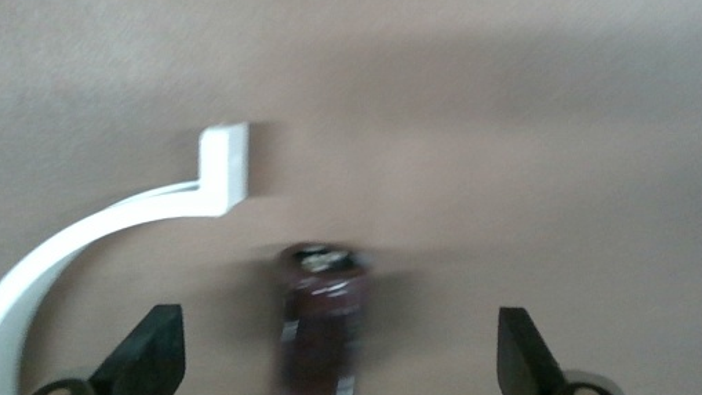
To line the hand up with the capacitor located at 320,351, how far left or right, and how far up or down (mm)? A rough figure will do. Just the number. Use signs: + is right and up.
[-6, -2]
